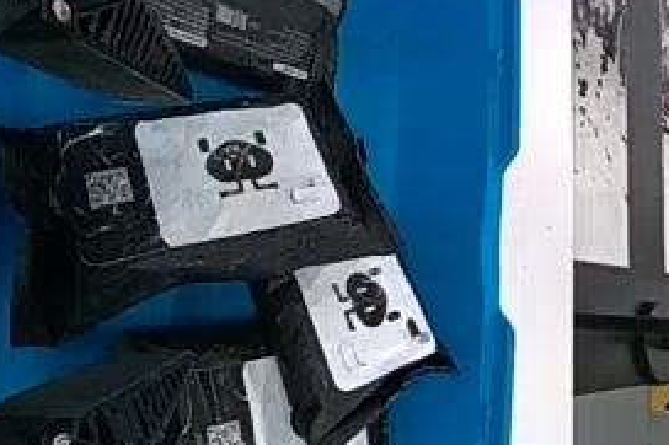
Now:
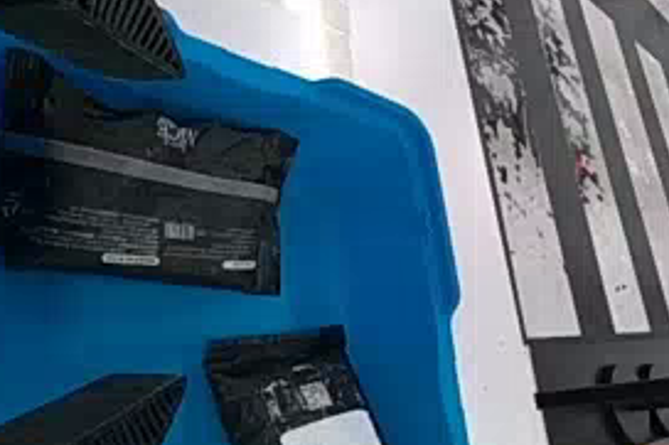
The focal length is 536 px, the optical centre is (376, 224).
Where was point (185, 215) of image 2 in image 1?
[240, 1]
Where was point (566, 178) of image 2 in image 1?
[652, 102]
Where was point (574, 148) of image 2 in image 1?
[667, 72]
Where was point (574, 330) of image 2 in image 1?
[622, 261]
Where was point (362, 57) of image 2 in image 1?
out of view
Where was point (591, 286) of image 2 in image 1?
[650, 220]
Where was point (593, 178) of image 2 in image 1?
out of view
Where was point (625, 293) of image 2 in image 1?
out of view
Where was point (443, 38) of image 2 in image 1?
out of view
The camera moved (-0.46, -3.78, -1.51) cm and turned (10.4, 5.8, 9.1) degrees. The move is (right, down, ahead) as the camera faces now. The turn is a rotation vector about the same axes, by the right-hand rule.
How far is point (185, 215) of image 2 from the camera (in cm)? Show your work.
In image 1: (240, 1)
Lens distortion: small
Corrected for the turn = (240, 1) rotated by (-10.4, -5.8, -9.1) degrees = (164, 130)
Disparity in y = 130 − 215 = -85 px
Pixels from centre = 130 − 224 = -94 px
Depth = (focal length × move down − pixels from centre × move ahead) / disparity = (536 × (-3.78) − (-94) × (-1.51)) / (-85) = (-2026.08 − 141.94) / (-85) = -2168.02 / (-85) = 25.5 cm
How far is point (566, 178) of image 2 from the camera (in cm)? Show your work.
In image 1: (652, 102)
Lens distortion: small
Corrected for the turn = (652, 102) rotated by (-10.4, -5.8, -9.1) degrees = (566, 169)
Disparity in y = 169 − 178 = -9 px, too small to triangulate
Depth ≈ 248.5 cm
